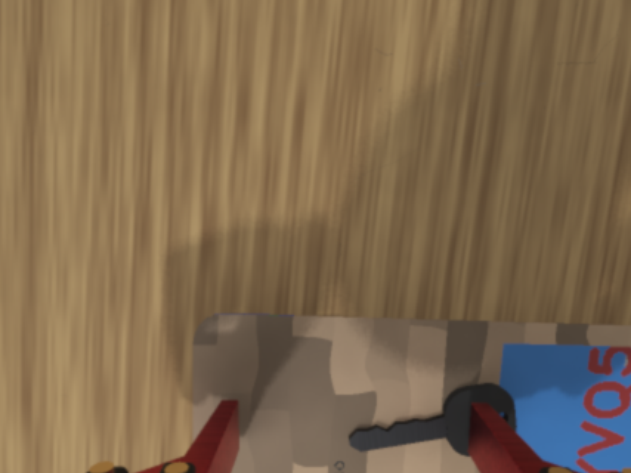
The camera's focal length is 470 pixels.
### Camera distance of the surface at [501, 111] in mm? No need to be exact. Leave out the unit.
137

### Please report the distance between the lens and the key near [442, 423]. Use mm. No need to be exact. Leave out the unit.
138

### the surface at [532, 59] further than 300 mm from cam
Nope.

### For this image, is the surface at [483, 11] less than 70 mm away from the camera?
Nope.

